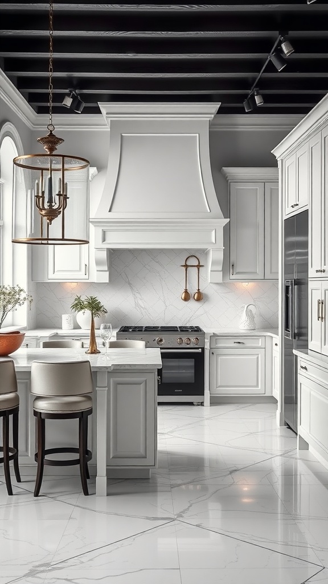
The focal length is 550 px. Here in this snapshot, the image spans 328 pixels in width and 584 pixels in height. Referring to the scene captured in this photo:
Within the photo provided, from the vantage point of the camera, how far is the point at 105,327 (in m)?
3.91

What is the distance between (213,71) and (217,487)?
365 centimetres

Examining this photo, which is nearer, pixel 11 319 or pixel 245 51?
pixel 245 51

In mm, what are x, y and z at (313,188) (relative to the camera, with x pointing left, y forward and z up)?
(-1170, 4281, 809)

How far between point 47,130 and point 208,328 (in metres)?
3.05

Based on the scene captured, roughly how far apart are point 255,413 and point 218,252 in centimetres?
181

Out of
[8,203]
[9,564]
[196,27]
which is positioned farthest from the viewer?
[8,203]

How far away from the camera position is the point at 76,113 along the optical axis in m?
6.32

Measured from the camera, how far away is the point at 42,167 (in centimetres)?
329

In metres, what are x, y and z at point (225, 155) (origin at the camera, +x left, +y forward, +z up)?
(-0.74, 6.64, 1.66)

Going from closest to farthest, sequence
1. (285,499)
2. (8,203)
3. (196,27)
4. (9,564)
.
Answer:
(9,564)
(285,499)
(196,27)
(8,203)

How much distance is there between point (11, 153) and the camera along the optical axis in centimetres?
586

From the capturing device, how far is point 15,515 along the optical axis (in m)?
3.18

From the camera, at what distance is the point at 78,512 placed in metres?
3.21

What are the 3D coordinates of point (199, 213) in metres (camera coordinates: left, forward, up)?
(-0.38, 5.95, 0.85)

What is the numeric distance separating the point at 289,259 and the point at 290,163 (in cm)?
88

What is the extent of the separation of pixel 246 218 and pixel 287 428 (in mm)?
2454

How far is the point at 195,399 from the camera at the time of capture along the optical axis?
620cm

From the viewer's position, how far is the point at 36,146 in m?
6.52

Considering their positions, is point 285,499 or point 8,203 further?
point 8,203

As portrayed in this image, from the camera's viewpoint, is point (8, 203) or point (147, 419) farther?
point (8, 203)

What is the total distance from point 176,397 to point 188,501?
2766 mm

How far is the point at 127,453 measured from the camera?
3.72 m
